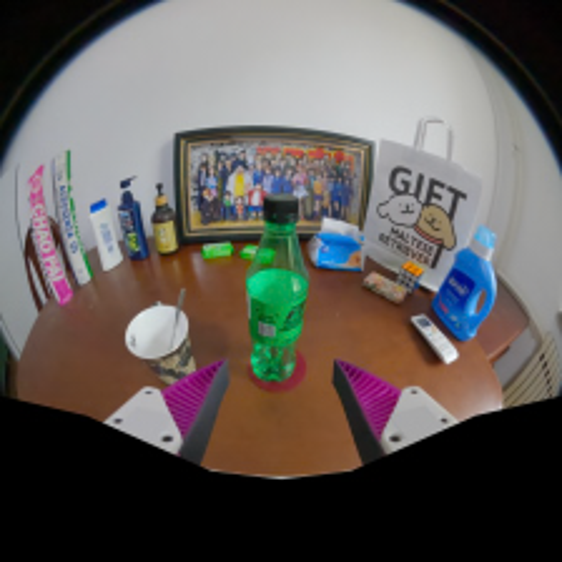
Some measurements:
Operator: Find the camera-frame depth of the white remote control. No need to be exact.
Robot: 33 cm
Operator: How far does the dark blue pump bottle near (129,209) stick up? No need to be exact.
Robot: 18 cm
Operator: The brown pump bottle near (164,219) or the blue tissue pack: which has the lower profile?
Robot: the blue tissue pack
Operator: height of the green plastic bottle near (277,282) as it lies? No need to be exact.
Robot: 25 cm
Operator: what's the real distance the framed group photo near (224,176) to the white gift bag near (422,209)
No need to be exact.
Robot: 55 cm
